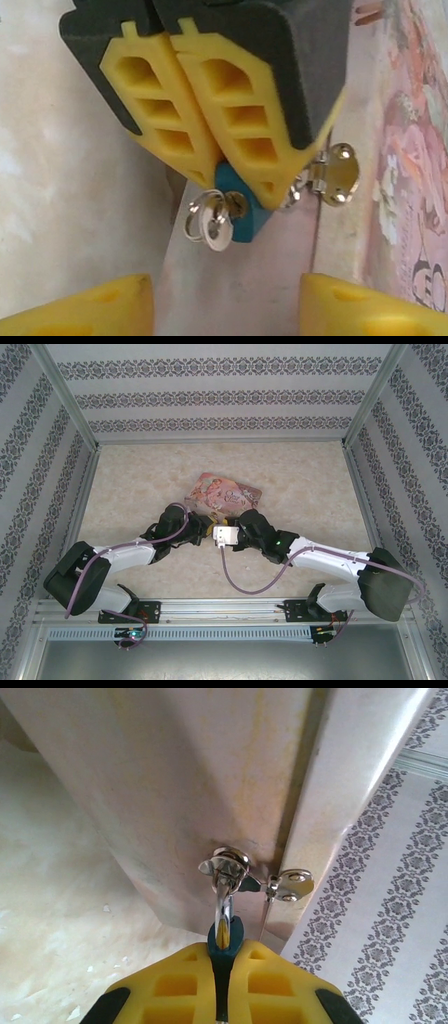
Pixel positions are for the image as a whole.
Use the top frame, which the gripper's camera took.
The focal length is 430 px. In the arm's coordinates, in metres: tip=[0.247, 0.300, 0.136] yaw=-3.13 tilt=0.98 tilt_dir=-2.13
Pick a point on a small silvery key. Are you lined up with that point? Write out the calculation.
Small silvery key: at (216, 225)
Going straight down, the gripper lands at: (45, 287)
Gap right in the picture ≈ 0.010 m
Gap up in the picture ≈ 0.018 m
Picture right, in the arm's axes = (cos(yaw), sin(yaw)) = (cos(-3.13), sin(-3.13)) = (-1.000, -0.012)
Picture up, in the arm's axes = (-sin(yaw), cos(yaw)) = (0.012, -1.000)
Move = gap right × picture right + gap up × picture up = 0.010 × (-1.000, -0.012) + 0.018 × (0.012, -1.000) = (-0.010, -0.018) m
Target = tip + move = (0.247, 0.300) + (-0.010, -0.018) = (0.237, 0.282) m
Length of the move = √((-0.010)² + (-0.018)²) = 0.021 m
Lined up (within 0.02 m)? 0.021 ≥ 0.02, so no
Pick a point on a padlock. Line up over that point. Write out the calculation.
Padlock: at (241, 206)
Going straight down, the gripper lands at: (45, 287)
Gap right in the picture ≈ 0.016 m
Gap up in the picture ≈ 0.023 m
Picture right, in the arm's axes = (cos(yaw), sin(yaw)) = (cos(-3.13), sin(-3.13)) = (-1.000, -0.012)
Picture up, in the arm's axes = (-sin(yaw), cos(yaw)) = (0.012, -1.000)
Move = gap right × picture right + gap up × picture up = 0.016 × (-1.000, -0.012) + 0.023 × (0.012, -1.000) = (-0.016, -0.023) m
Target = tip + move = (0.247, 0.300) + (-0.016, -0.023) = (0.231, 0.277) m
Length of the move = √((-0.016)² + (-0.023)²) = 0.028 m
Lined up before the move (within 0.02 m)? 0.028 ≥ 0.02, so no
